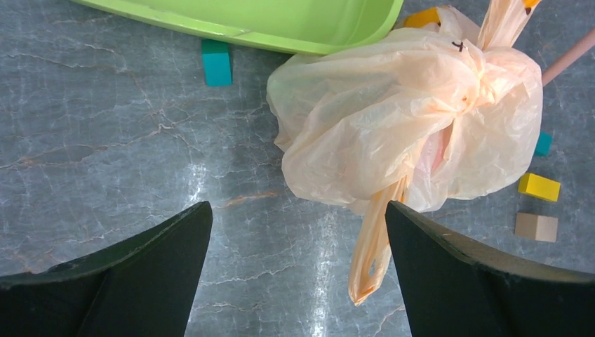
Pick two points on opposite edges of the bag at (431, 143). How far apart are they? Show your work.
Actual size ≈ 19.8 cm
Opposite edges: (292, 191), (542, 106)
Size in pixels = √((542 − 292)² + (191 − 106)²) = 264 px
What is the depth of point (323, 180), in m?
0.23
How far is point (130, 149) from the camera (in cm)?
30.1
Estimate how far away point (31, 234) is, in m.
0.28
